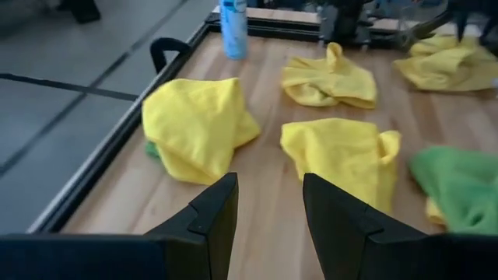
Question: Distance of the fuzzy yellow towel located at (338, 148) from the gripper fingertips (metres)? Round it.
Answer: 0.27 m

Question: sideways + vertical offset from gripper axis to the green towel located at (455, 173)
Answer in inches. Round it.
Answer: right 10 in, down 4 in

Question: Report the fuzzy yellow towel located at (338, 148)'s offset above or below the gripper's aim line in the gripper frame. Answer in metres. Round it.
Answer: down 0.07 m

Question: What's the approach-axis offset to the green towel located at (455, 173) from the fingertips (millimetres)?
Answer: 202 mm

